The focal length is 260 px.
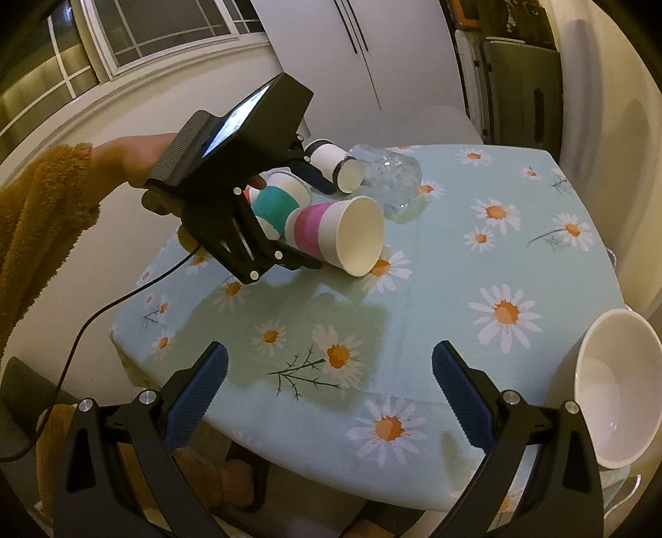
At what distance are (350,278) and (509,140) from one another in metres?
0.995

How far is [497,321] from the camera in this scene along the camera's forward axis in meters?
0.174

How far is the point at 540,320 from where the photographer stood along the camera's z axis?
0.155 metres

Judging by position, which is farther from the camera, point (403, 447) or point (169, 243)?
point (169, 243)

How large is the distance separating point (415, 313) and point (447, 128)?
0.585m

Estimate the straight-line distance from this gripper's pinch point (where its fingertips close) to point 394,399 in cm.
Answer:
8.3

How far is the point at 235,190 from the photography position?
18.3 cm

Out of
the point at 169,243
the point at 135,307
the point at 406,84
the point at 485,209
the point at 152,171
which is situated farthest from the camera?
the point at 406,84

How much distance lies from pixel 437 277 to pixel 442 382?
0.144m

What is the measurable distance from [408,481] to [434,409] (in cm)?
5.7

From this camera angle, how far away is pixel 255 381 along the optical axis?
0.707 ft

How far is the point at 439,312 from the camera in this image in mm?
201

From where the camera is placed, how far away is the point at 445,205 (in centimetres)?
28.4

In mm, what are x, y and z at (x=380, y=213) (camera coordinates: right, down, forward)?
(54, -62, 249)

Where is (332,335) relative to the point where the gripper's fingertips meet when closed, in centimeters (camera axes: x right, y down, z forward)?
(0.3, 1.8, 9.4)

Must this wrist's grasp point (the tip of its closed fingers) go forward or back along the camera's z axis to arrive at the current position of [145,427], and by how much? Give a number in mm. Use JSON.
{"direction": "back", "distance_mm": 80}

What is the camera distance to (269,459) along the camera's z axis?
16.7 centimetres

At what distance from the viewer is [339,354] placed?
0.684ft

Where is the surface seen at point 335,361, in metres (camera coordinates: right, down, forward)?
(0.007, 0.073, 0.205)

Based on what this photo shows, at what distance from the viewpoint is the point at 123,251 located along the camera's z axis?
0.635 m

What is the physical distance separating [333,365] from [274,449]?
89mm

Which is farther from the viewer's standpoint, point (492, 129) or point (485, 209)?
point (492, 129)

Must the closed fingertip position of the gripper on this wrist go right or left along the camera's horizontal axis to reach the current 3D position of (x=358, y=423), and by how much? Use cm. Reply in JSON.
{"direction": "right", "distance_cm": 2.2}

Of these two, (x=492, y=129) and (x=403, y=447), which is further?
(x=492, y=129)

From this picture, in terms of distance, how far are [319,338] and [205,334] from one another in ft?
0.498

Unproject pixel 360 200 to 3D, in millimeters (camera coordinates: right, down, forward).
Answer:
(30, -69, 227)

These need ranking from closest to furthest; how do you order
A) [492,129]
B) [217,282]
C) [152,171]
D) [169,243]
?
1. [152,171]
2. [217,282]
3. [169,243]
4. [492,129]
